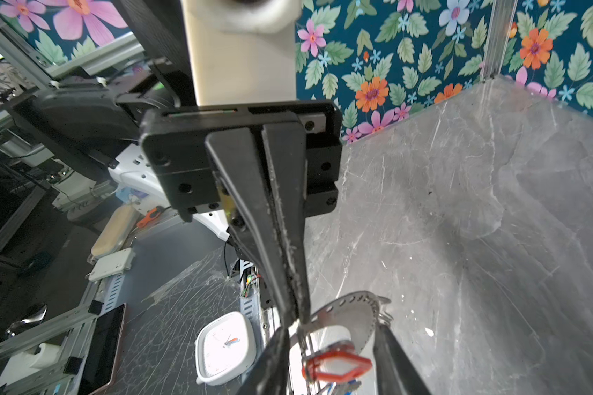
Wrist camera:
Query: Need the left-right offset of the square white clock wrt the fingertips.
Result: Left by 18.0 cm.
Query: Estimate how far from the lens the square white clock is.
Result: 40.7 cm.
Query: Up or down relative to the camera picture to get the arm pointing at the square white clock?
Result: Down.
